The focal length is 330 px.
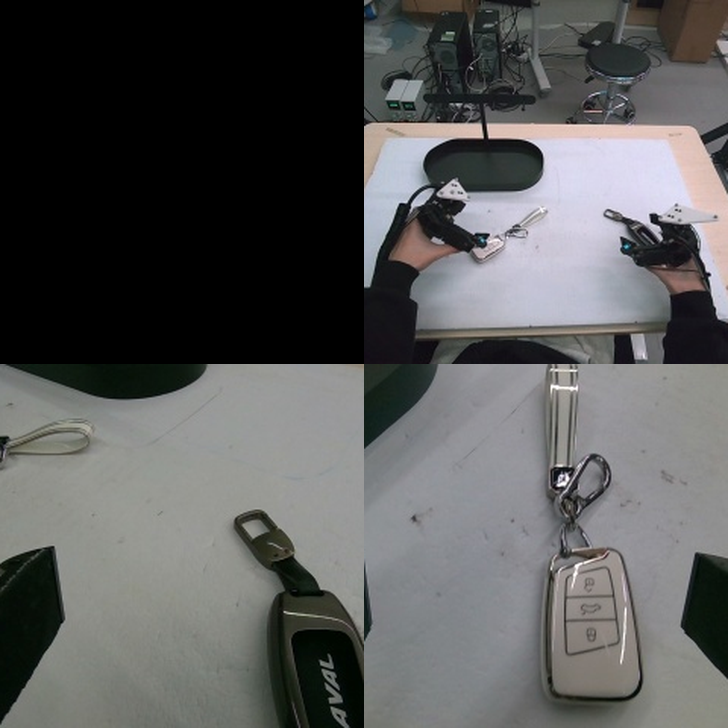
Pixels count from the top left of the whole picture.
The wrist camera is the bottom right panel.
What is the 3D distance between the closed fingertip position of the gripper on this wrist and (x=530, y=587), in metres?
0.053

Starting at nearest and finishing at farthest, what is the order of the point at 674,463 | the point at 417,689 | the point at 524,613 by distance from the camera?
the point at 417,689, the point at 524,613, the point at 674,463

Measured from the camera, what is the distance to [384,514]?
0.167 metres

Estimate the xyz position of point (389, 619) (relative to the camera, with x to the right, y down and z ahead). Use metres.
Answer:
(-0.074, 0.035, 0.146)

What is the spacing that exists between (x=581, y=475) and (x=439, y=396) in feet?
0.348

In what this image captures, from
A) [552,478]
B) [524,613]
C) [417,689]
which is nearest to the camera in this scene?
[417,689]

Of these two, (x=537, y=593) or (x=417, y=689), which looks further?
(x=537, y=593)

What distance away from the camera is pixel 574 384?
0.211 meters

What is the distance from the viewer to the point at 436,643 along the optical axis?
146mm

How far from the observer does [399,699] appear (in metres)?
0.134

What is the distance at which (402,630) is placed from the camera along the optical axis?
0.146 meters

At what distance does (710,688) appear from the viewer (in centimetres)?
16.0

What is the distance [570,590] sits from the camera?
0.150 metres

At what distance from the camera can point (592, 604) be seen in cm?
14.8

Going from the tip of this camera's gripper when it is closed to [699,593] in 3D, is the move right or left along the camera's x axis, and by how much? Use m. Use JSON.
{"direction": "right", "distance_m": 0.050}

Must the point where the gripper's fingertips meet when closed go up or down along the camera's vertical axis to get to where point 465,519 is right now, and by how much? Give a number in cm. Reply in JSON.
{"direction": "up", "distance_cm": 2.2}

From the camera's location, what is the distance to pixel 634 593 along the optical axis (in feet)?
0.565

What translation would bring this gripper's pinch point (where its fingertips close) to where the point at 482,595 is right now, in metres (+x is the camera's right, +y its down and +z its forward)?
(-0.022, 0.017, 0.045)

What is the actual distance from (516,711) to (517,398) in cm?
18.3

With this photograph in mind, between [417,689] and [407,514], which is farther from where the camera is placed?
[407,514]

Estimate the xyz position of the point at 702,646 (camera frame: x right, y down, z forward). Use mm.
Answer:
(42, 27, 97)

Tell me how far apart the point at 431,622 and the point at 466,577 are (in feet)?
0.091

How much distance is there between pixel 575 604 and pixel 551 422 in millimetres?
112

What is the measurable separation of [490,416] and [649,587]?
13.7cm

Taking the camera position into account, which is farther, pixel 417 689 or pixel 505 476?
pixel 505 476

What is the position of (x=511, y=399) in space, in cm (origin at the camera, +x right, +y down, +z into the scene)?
(-2.3, -9.5, 21.3)

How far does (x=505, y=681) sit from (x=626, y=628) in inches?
2.27
